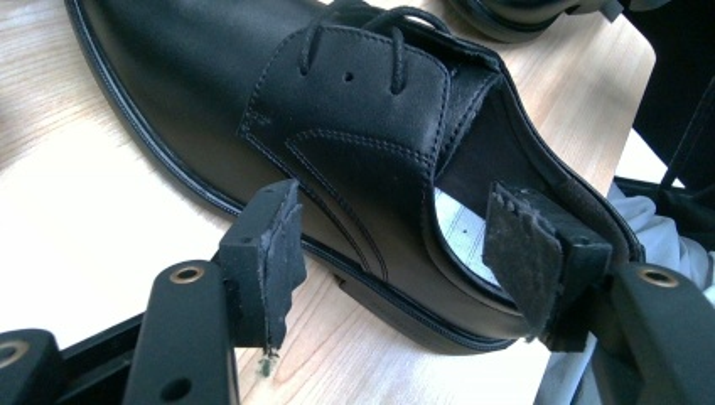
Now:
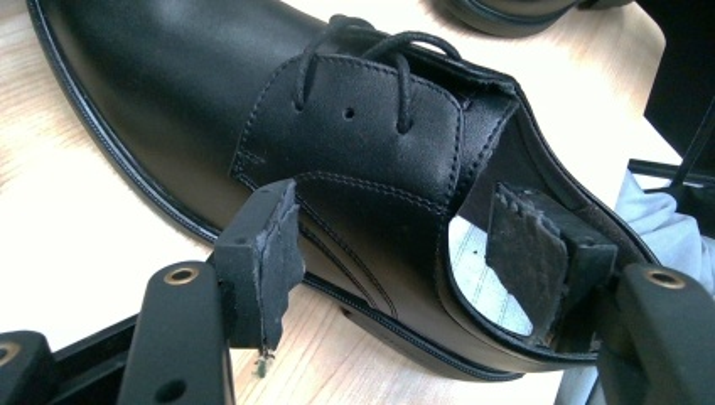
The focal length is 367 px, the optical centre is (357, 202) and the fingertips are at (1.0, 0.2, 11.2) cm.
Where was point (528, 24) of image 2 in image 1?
[526, 31]
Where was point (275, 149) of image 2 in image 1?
[280, 110]
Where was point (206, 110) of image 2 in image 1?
[219, 76]
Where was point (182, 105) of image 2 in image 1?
[198, 72]
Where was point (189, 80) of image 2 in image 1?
[205, 49]
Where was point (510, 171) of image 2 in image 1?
[498, 153]
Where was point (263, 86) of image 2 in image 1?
[272, 55]
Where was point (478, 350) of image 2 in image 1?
[467, 311]
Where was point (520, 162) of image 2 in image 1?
[507, 142]
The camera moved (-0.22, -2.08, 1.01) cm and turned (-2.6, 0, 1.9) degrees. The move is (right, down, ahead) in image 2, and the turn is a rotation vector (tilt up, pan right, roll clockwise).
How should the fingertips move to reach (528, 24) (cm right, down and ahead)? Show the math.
Match in image 1: (526, 31)
Lens distortion: small
With the camera's turn undone = (526, 31) rotated by (2.6, 0, -1.9) degrees = (524, 5)
Disparity in y = 5 − 24 = -19 px
Pixels from centre = 5 − 202 = -197 px
Depth = (focal length × move down − pixels from centre × move ahead) / disparity = (367 × (-2.08) − (-197) × 1.01) / (-19) = (-763.36 − (-198.97)) / (-19) = -564.39 / (-19) = 29.7 cm
Right of the camera ≈ 14.0 cm
Down from the camera ≈ -14.6 cm
From the fingertips = (right, down, depth) − fingertips = (14.0, -14.6, 29.7) − (1.0, 0.2, 11.2) = (13.0, -14.8, 18.5) cm
Is that point where the fingertips would close? no
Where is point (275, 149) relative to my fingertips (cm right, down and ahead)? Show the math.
Match in image 1: (280, 110)
Lens distortion: small
With the camera's turn undone = (280, 110) rotated by (2.6, 0, -1.9) degrees = (276, 95)
Disparity in y = 95 − 149 = -54 px
Pixels from centre = 95 − 202 = -107 px
Depth = (focal length × move down − pixels from centre × move ahead) / disparity = (367 × (-2.08) − (-107) × 1.01) / (-54) = (-763.36 − (-108.07)) / (-54) = -655.29 / (-54) = 12.1 cm
Right of the camera = (x − centre x) × depth / focal length = (275 − 357) × 12.1 / 367 = -2.7 cm
Down from the camera = (y − centre y) × depth / focal length = (149 − 202) × 12.1 / 367 = -1.7 cm
From the fingertips = (right, down, depth) − fingertips = (-2.7, -1.7, 12.1) − (1.0, 0.2, 11.2) = (-3.7, -1.9, 0.9) cm
Is that point where the fingertips would close? maybe
